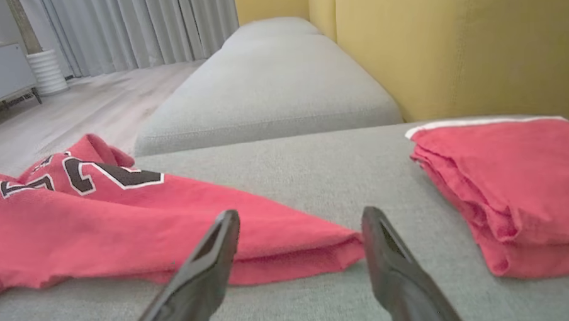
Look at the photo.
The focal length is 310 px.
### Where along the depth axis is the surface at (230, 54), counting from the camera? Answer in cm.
119.0

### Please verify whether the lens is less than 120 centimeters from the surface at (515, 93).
yes

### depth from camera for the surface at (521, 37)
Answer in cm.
47.0

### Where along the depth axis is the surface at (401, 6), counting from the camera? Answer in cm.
67.1

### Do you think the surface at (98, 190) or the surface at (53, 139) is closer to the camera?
surface at (98, 190)

